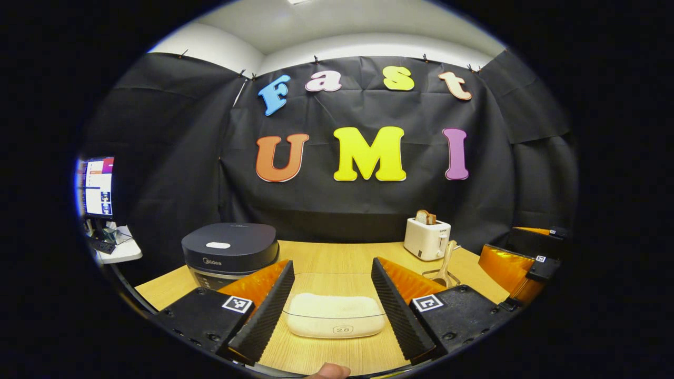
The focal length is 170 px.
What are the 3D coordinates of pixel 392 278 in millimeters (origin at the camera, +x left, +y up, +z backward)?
(-42, -74, -103)

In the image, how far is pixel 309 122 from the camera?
79.6cm

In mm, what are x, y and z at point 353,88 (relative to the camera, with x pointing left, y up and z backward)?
(-95, 624, -732)

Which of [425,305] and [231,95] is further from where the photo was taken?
[231,95]

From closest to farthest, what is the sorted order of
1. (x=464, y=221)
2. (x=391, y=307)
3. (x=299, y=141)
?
(x=391, y=307), (x=464, y=221), (x=299, y=141)

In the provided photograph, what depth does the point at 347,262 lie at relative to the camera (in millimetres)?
551

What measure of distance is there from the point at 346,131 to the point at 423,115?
0.39 metres

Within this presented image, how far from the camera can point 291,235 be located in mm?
792

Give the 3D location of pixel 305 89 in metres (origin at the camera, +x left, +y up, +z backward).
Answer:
(0.179, 0.670, -0.795)

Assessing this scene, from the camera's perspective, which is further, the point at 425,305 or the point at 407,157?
the point at 407,157

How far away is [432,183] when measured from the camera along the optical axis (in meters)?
0.65

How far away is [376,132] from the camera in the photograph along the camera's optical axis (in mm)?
704

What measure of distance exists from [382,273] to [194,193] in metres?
1.01

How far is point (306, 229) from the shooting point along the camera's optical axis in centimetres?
77.8

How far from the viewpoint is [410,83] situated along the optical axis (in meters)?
0.65

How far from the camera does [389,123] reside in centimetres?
68.8

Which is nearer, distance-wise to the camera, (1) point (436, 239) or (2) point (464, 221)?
(1) point (436, 239)

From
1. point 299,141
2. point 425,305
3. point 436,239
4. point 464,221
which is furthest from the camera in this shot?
point 299,141

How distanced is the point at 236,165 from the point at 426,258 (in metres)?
1.04

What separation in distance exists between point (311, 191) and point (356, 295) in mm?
545

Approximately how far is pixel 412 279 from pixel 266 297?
99mm

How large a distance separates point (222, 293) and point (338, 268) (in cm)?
51.4

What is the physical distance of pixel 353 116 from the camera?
0.73 metres
